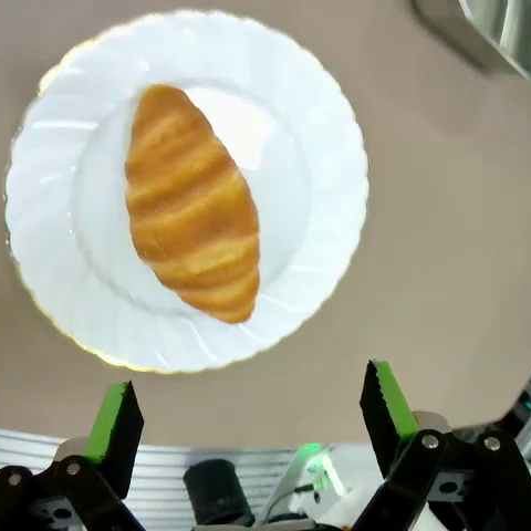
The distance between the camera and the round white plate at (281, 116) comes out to 0.222 metres.
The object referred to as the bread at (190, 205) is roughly 0.127 metres long.
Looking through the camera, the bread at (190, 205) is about 0.195 metres away.
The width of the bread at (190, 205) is 0.064 metres.
